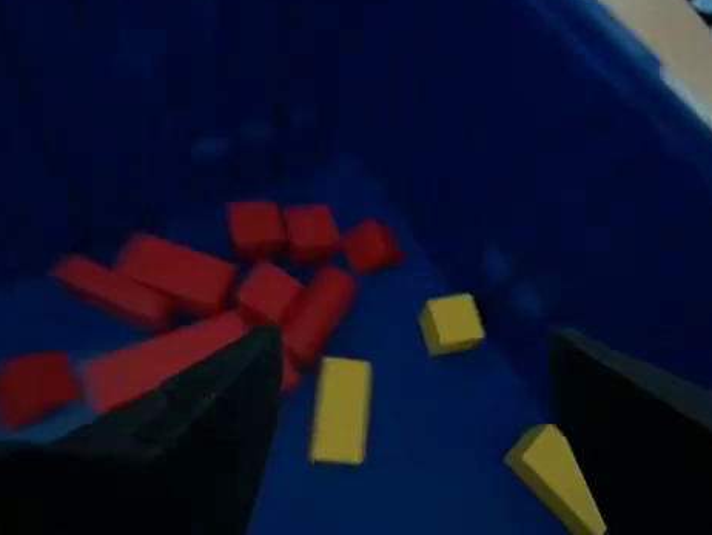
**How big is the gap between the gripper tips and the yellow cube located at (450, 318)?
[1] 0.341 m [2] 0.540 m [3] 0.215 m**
3

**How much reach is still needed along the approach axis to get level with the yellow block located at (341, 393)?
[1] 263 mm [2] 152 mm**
2

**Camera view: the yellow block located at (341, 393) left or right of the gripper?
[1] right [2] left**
2

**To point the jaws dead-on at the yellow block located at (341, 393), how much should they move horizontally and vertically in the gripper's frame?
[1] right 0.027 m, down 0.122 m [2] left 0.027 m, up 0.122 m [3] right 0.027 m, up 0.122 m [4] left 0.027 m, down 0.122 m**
4

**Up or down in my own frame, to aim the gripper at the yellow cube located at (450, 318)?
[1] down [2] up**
1

